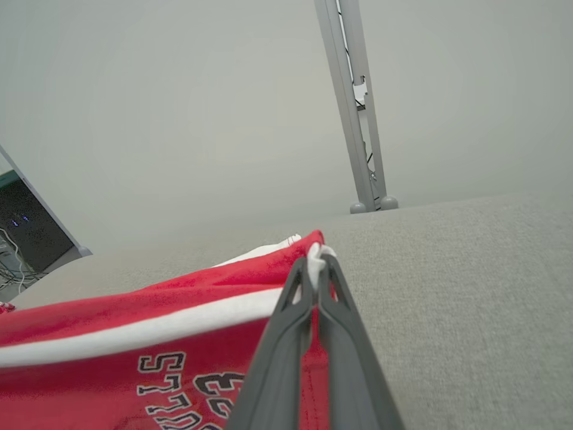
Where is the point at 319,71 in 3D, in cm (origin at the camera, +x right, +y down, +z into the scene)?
(6.4, -27.4, 58.2)

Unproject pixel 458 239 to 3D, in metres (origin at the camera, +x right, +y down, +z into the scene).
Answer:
(0.174, 0.024, 0.284)

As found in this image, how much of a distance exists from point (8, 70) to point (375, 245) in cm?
98.3

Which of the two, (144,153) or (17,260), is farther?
(17,260)

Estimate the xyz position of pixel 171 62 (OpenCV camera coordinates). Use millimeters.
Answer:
(-239, -316, 655)

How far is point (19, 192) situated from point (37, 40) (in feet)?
4.352

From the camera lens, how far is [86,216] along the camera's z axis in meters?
0.979

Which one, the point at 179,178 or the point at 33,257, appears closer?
the point at 179,178

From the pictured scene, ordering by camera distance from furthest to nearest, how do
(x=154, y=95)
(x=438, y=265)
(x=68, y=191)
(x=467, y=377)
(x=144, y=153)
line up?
1. (x=68, y=191)
2. (x=144, y=153)
3. (x=154, y=95)
4. (x=438, y=265)
5. (x=467, y=377)

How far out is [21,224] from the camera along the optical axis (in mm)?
1640

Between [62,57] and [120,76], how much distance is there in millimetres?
148

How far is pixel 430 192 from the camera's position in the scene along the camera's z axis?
2.103 ft

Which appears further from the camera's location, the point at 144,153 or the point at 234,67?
the point at 144,153

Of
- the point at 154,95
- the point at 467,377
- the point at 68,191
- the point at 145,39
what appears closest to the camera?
the point at 467,377

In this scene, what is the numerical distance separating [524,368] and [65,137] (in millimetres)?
1037

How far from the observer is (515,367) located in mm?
160

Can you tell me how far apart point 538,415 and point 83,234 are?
3.959ft

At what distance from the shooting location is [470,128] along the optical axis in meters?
0.552

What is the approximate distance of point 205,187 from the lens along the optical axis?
796 millimetres

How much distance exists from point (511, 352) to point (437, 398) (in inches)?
2.31

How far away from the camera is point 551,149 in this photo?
0.522 meters

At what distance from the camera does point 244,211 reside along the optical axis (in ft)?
2.626

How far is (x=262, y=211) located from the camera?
785 millimetres
